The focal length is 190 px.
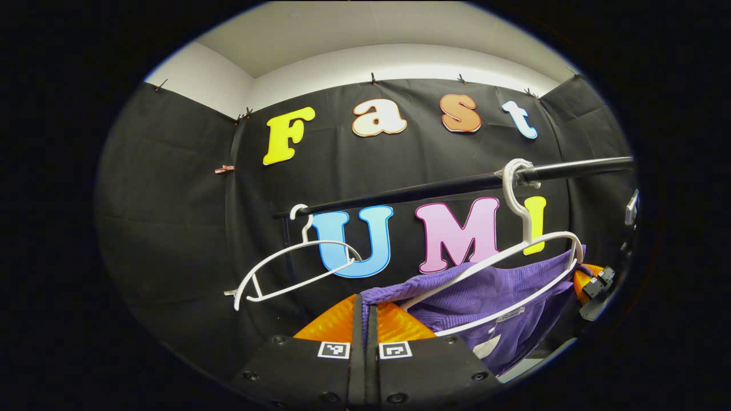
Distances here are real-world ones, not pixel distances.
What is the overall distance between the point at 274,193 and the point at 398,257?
2.048 ft

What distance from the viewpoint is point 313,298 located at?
2.344 ft

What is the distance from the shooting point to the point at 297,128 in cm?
76.9

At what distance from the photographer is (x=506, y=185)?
0.128 m

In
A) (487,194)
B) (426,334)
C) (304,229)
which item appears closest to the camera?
(426,334)

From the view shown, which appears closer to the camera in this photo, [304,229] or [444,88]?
[304,229]

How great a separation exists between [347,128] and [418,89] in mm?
453

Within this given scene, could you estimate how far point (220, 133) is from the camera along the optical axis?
2.313ft

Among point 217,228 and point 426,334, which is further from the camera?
point 217,228

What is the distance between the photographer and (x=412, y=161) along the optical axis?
0.690 metres

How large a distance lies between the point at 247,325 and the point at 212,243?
56.0cm

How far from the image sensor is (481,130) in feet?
2.116

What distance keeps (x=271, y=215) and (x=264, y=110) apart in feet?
2.416

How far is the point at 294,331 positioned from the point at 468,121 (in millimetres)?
1502

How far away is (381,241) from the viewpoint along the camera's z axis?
675mm

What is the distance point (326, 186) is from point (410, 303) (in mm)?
656

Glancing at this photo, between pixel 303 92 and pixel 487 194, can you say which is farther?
pixel 303 92

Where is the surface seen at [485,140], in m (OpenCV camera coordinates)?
(0.539, -0.344, 0.639)

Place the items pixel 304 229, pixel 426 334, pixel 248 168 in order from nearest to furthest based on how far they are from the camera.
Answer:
pixel 426 334
pixel 304 229
pixel 248 168

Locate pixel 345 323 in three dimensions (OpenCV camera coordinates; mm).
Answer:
(-12, 83, 93)

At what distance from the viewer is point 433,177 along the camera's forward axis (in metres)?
0.674

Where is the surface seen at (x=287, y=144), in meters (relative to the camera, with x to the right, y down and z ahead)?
(-0.372, -0.344, 0.768)

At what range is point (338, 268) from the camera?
24.65 inches
